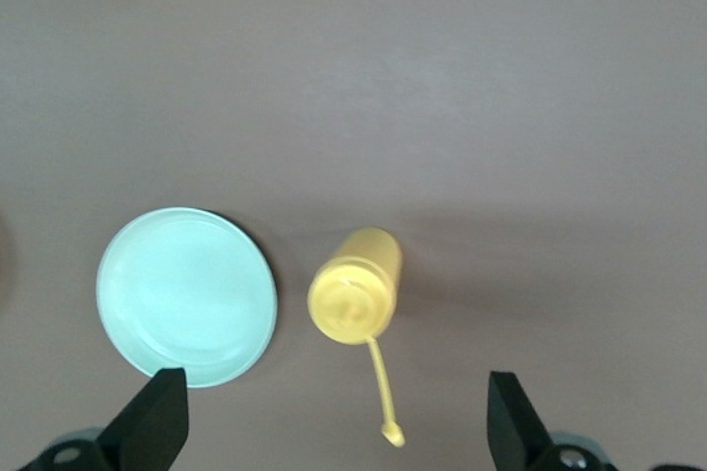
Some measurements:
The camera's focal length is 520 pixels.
Prompt: The mint-green plate at <185, 284> sits on which side of the fingers, left or right?
[A] left
[B] right
Response: [A]

Prompt: How far should the end effector advance along its axis to be level with the yellow squeeze bottle at <353, 288>?
[A] 21.2 cm
[B] 98.5 cm
[C] 45.7 cm
Response: [A]

Prompt: From this vantage point, how far off is the mint-green plate at <185, 284>?
[A] 56.4 cm
[B] 13.3 cm
[C] 116.1 cm
[D] 27.4 cm
Response: [A]

